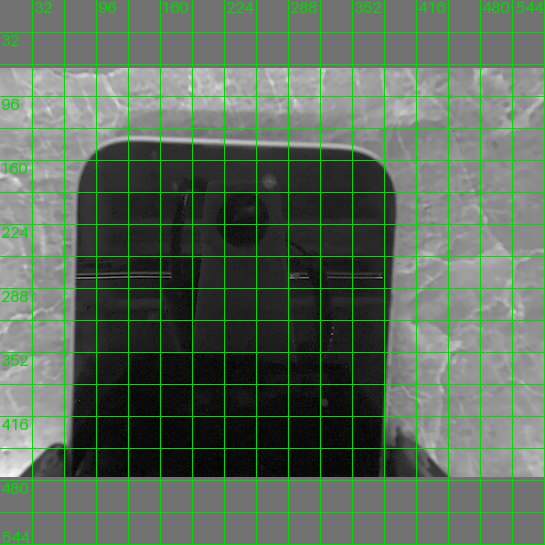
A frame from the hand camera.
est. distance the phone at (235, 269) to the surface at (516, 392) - 0.075 metres.
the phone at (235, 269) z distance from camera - 0.088 metres.
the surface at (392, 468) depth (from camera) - 0.099 metres.
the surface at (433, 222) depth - 0.100 metres.
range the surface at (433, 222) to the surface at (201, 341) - 0.061 metres.
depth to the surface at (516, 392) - 0.106 metres.
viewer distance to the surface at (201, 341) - 0.089 metres.
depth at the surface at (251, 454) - 0.094 metres.
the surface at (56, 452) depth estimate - 0.086 metres.
